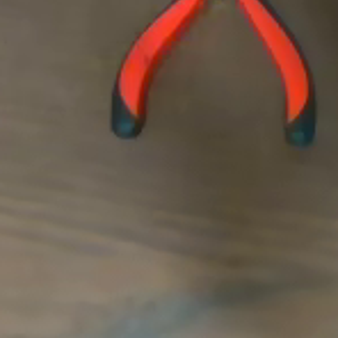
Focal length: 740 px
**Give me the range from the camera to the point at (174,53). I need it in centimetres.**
32.8 centimetres

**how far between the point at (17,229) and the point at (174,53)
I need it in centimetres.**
9.5 centimetres

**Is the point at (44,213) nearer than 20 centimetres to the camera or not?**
No

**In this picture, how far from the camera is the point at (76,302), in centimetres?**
30.7 centimetres

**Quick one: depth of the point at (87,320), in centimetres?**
30.5 centimetres

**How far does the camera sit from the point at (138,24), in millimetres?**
333 millimetres

